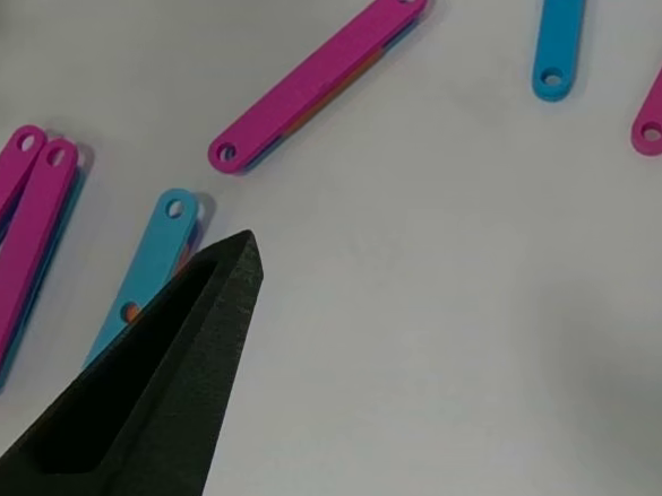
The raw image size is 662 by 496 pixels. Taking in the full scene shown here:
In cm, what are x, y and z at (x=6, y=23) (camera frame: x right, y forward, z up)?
(-17.1, 44.9, 12.2)

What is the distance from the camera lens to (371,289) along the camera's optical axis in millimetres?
321

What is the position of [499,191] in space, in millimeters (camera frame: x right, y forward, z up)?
(74, 316, 25)

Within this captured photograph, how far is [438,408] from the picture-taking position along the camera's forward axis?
294 millimetres

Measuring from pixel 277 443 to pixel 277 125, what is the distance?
0.466 feet

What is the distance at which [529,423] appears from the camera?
0.279m

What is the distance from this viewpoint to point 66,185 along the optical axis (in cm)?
38.3

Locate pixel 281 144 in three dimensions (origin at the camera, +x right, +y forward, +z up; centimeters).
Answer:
(-2.1, 36.2, 4.9)

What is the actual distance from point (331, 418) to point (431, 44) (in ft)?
0.589

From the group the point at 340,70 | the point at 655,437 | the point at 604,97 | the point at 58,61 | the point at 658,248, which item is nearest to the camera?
the point at 655,437

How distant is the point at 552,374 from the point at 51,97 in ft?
0.969

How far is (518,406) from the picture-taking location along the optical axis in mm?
282

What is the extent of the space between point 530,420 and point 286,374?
106 millimetres

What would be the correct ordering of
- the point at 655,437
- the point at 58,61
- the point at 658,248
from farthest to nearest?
1. the point at 58,61
2. the point at 658,248
3. the point at 655,437

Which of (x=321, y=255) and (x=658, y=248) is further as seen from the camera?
(x=321, y=255)

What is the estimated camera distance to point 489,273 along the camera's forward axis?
305mm

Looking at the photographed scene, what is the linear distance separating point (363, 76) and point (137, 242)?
13.2cm

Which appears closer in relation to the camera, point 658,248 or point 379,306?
point 658,248

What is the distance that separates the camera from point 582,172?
0.305 meters

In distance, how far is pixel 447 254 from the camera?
31.5cm

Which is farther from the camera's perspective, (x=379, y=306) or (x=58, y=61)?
(x=58, y=61)

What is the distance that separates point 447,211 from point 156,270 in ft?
0.431

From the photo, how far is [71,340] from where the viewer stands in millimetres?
366
